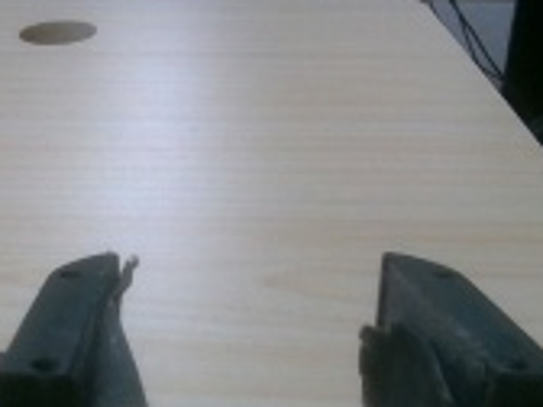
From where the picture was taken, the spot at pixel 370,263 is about 25.4 centimetres away.
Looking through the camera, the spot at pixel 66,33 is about 45.0 centimetres away.
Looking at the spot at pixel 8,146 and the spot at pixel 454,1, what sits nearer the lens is the spot at pixel 8,146.
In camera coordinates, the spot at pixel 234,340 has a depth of 21.4 centimetres.
